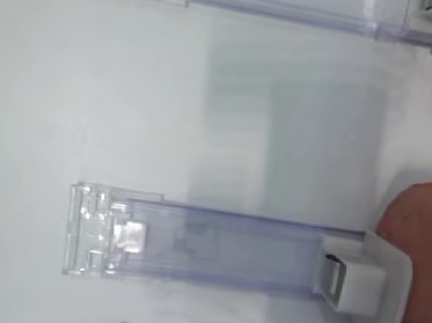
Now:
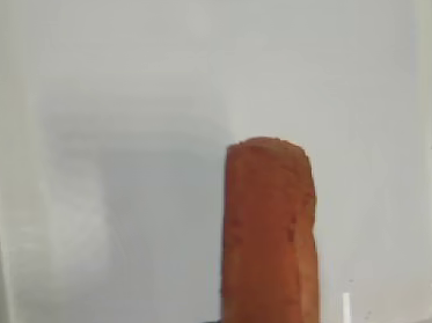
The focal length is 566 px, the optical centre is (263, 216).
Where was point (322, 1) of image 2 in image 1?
out of view
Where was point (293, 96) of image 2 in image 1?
out of view
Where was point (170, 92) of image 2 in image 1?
out of view
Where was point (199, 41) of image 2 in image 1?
out of view
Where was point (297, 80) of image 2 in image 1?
out of view
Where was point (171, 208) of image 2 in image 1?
out of view
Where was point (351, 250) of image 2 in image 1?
out of view
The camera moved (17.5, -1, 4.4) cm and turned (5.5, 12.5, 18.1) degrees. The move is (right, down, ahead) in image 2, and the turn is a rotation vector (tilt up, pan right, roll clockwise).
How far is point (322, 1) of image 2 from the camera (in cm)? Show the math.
Match in image 1: out of view, so can't triangulate
Depth ≈ 28.4 cm
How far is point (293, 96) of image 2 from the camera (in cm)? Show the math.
Match in image 1: out of view, so can't triangulate
Depth ≈ 28.1 cm
